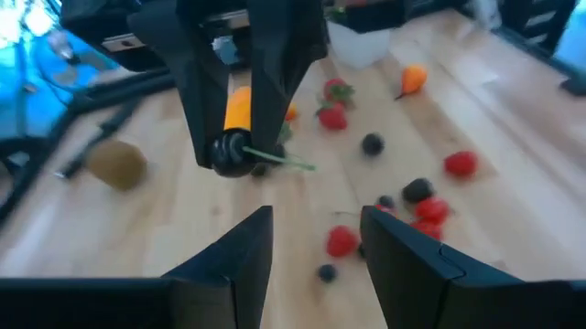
Toward the small dark berry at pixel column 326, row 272 in the image: is the red strawberry at pixel column 330, row 114 moved up or down?
(a) down
(b) up
Answer:
a
Quick check: is the red strawberry at pixel column 330, row 114 less than 2 cm wide?
(a) Yes
(b) No
Answer:
b
Tell me: is the small dark berry closer to or farther from the camera than the red strawberry at pixel column 330, row 114?
(a) closer
(b) farther
Answer:
a
